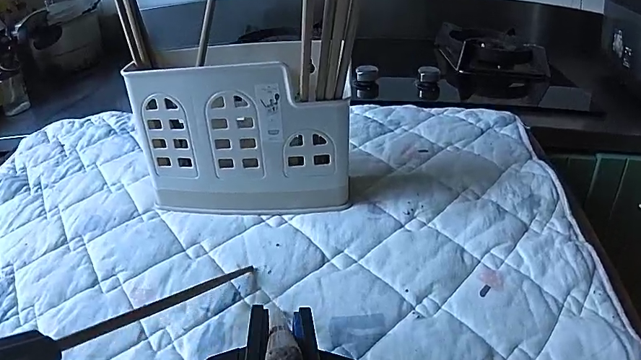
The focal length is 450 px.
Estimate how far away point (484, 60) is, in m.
0.748
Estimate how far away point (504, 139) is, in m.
0.483
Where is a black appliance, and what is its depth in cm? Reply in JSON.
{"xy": [462, 68], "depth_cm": 75.1}
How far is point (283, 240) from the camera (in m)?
0.375
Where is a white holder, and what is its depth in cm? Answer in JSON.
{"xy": [225, 133], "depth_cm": 37.0}
